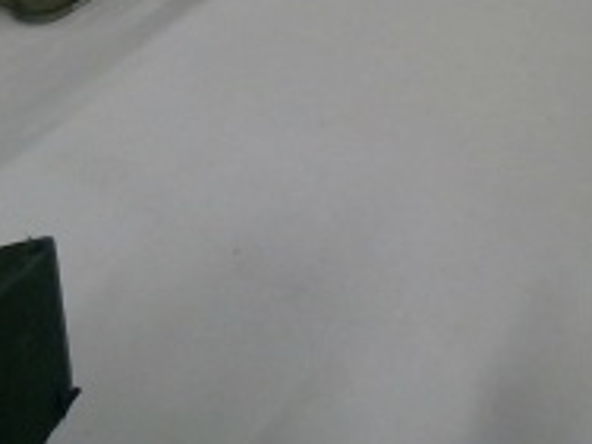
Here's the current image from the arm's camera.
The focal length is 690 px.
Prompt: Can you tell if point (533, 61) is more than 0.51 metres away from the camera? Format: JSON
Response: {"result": false}

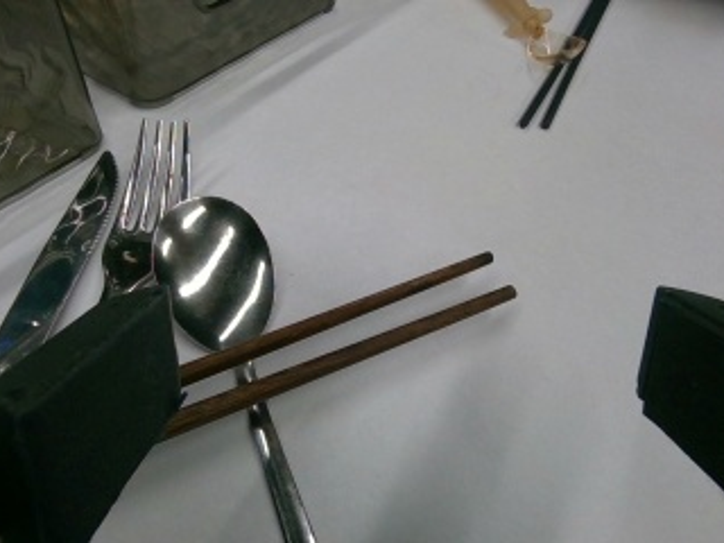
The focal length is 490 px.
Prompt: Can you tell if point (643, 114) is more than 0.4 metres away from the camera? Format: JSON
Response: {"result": false}

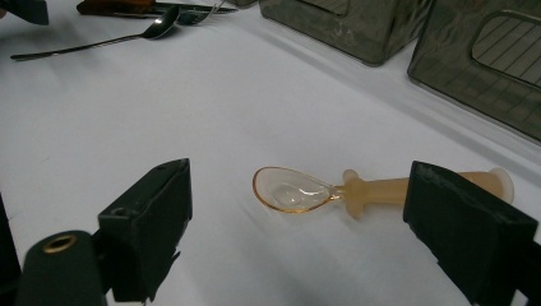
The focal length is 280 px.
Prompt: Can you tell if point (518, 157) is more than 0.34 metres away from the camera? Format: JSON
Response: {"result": false}

